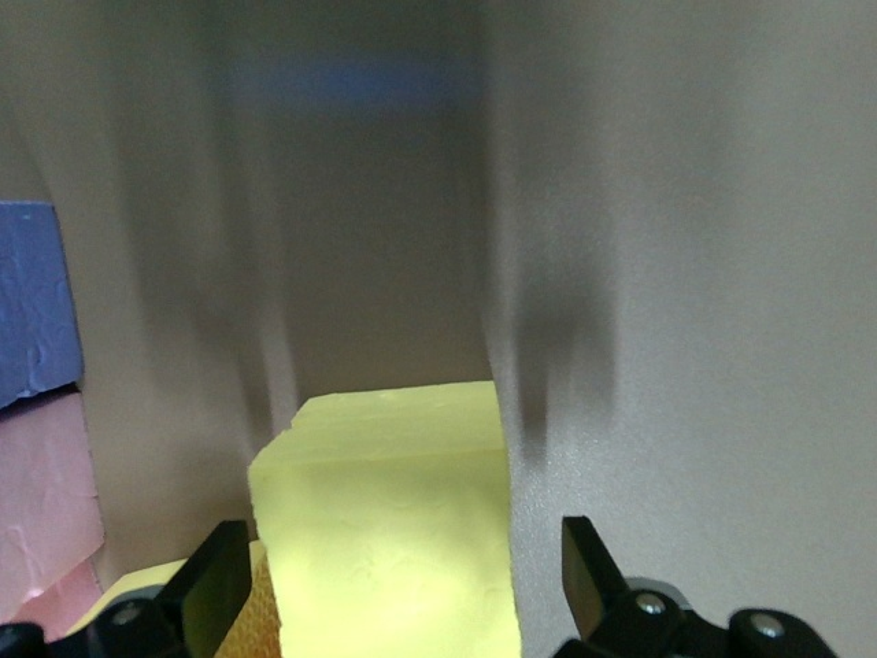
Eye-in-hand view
Is the yellow block @ x=385, y=521 less than 2 cm from the gripper's fingertips? Answer yes or no.
=> no
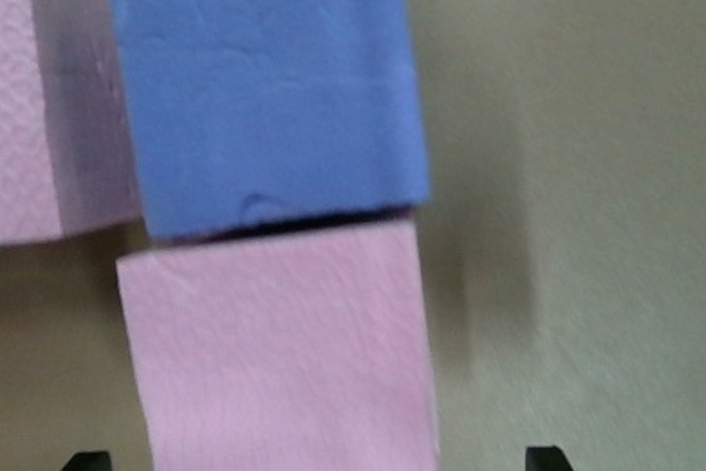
Is the pink block @ x=282, y=372 less than 2 cm from the gripper's fingertips? Answer yes or no.
=> no
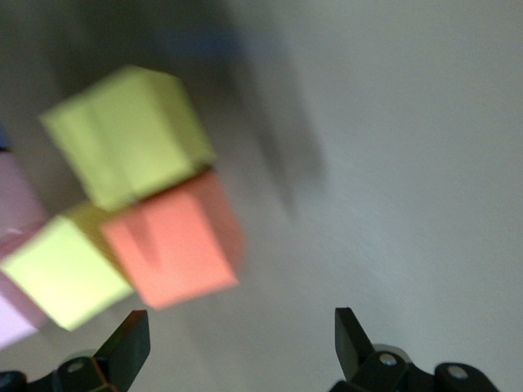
Is the red cube @ x=176, y=246 less than 7.5 cm from the gripper's fingertips? Answer yes or no.
=> yes
